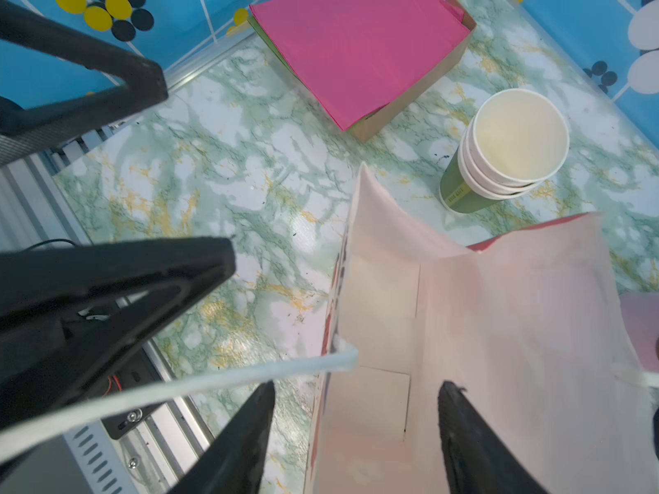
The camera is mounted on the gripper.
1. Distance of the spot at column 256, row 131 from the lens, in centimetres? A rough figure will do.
40 centimetres
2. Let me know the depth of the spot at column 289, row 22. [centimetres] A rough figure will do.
36 centimetres
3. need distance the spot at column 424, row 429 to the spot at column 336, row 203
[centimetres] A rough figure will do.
28 centimetres
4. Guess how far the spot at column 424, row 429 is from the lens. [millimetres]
316 millimetres
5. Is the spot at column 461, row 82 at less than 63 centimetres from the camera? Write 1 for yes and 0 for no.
1
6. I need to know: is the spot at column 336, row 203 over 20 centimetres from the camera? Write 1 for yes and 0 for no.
1
